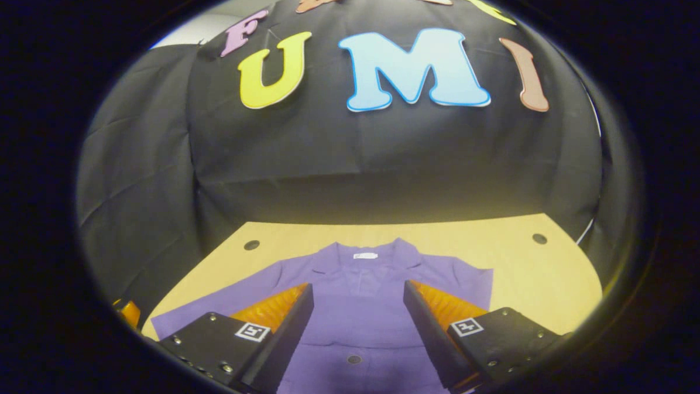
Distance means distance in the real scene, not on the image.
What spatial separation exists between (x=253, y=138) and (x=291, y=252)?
0.408 metres

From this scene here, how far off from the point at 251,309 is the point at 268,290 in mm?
248

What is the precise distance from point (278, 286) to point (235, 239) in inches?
12.78

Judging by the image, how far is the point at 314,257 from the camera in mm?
391

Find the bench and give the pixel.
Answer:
[542,280]

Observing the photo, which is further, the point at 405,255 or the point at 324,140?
the point at 324,140

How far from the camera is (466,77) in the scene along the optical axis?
29.1 centimetres

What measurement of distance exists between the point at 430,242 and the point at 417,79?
44.2 cm

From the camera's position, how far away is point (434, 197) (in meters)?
0.460

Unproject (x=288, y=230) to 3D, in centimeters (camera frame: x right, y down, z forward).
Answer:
(-18.6, 11.6, 54.2)

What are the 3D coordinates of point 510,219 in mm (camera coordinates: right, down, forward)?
(495, 73, 421)

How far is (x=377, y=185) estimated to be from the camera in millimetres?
480

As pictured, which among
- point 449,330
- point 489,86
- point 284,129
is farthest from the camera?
point 284,129

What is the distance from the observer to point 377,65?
13.70 inches

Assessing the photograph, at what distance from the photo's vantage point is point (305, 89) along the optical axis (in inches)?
16.51

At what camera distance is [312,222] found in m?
0.581

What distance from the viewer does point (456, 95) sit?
1.053ft

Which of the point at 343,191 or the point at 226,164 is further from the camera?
the point at 226,164
